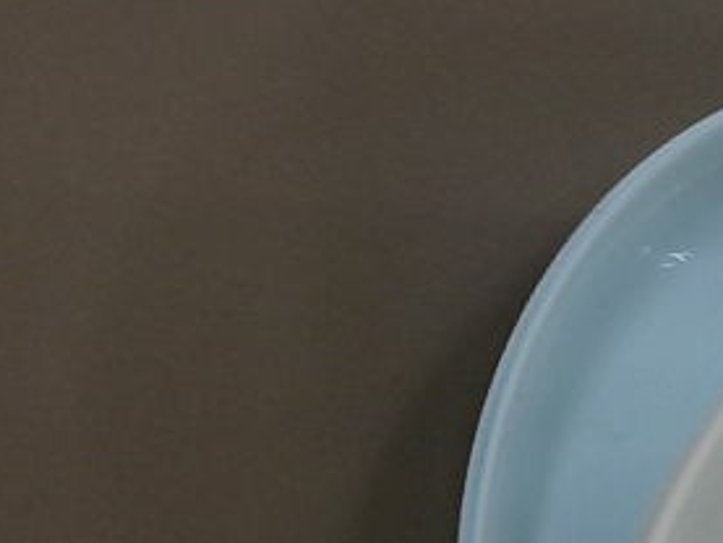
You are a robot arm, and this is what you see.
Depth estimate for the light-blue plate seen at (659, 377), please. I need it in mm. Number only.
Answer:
221
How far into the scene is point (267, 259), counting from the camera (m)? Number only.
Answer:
0.21
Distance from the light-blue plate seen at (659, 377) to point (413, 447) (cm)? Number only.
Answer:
5
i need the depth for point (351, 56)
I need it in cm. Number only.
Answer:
22
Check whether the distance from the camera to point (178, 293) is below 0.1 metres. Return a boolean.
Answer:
False
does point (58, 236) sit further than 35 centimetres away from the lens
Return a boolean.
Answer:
False
